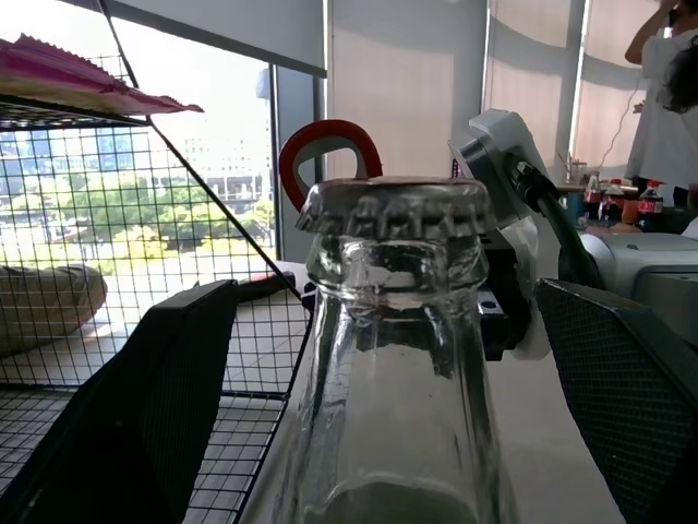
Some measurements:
Query: Range to the point at x=229, y=322 in centimeters?
Result: 9.4 centimeters
Query: depth of the point at x=41, y=102
Measure in centimeters.
Result: 20.5 centimeters
Query: Is it more than 10 centimeters from the camera to the point at x=272, y=456?
Result: yes
Query: please estimate depth for the point at x=12, y=74
Measure in centimeters.
Result: 15.6 centimeters
Query: Now determine: the point at x=661, y=345 or the point at x=514, y=199, which is farther from the camera?
Result: the point at x=514, y=199
